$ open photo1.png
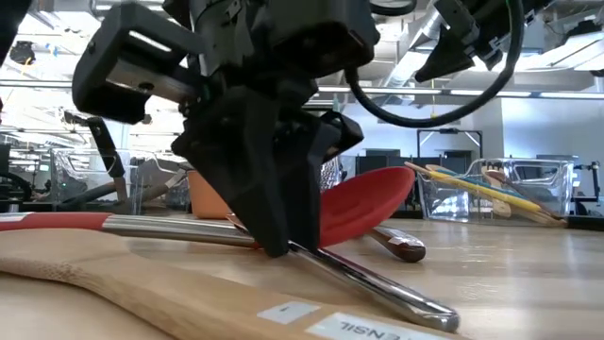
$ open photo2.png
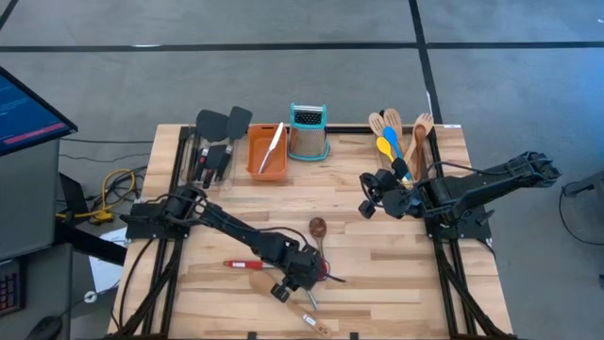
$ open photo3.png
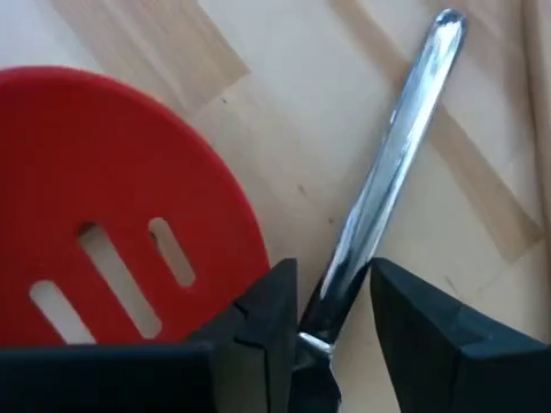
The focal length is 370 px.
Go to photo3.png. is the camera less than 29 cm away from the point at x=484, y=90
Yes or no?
yes

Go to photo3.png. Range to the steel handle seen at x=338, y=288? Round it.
11 cm

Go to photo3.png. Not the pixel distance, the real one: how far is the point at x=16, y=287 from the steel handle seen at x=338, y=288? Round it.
8 cm

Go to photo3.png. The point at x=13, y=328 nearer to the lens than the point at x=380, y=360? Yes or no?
yes

